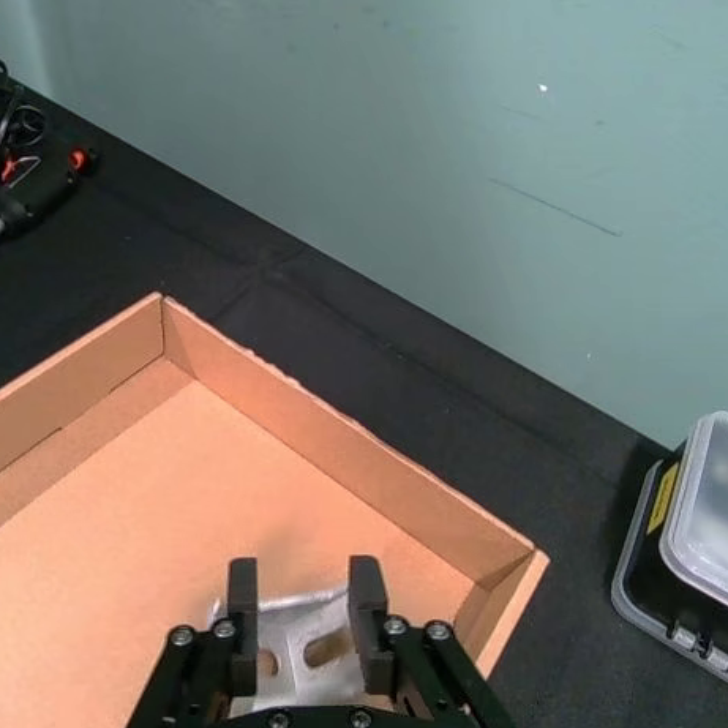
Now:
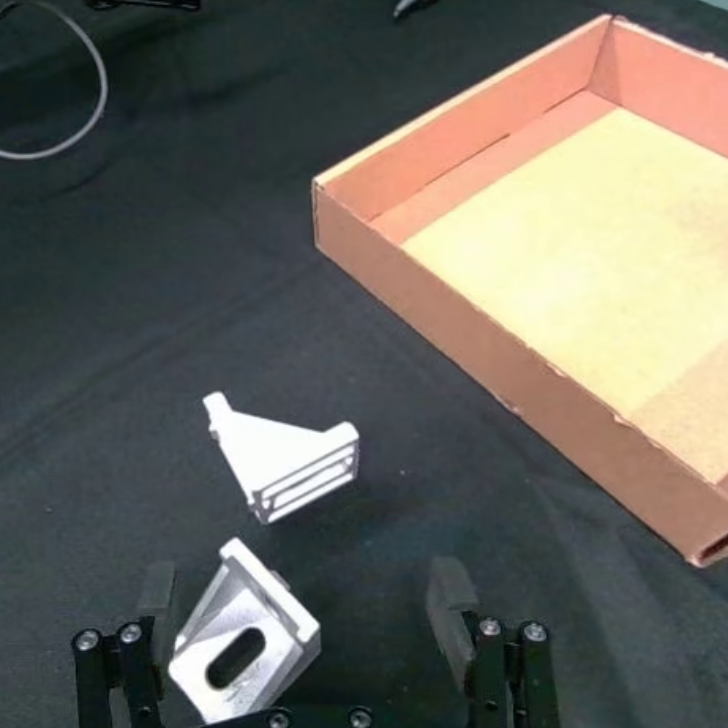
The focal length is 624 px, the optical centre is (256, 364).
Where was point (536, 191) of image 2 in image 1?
[74, 515]
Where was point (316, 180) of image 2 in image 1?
out of view
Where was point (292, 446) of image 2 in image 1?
out of view
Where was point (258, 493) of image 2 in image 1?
out of view
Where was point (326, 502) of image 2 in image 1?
out of view
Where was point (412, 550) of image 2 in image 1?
out of view
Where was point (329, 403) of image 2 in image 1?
out of view
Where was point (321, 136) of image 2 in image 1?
out of view
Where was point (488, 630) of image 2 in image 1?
on the gripper
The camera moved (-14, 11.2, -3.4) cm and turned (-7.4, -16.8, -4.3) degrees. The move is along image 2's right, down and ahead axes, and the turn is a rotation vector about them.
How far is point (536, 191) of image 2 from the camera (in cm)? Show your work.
Match in image 1: (74, 515)
Lens distortion: small
Corrected for the turn = (74, 515) rotated by (7.4, 16.8, 4.3) degrees = (257, 420)
Shift in x = 257 - 536 = -279 px
Pixels from centre = 257 - 256 = 1 px
Depth = (focal length * move right - pixels from centre * move ahead) / shift = (624 * (-14) - 1 * (-3.4)) / (-279) = (-8736 - (-3.4)) / (-279) = -8732.6 / (-279) = 31.3 cm
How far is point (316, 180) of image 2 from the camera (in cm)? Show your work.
Match in image 1: out of view, so can't triangulate
Depth by eye ≈ 27.0 cm
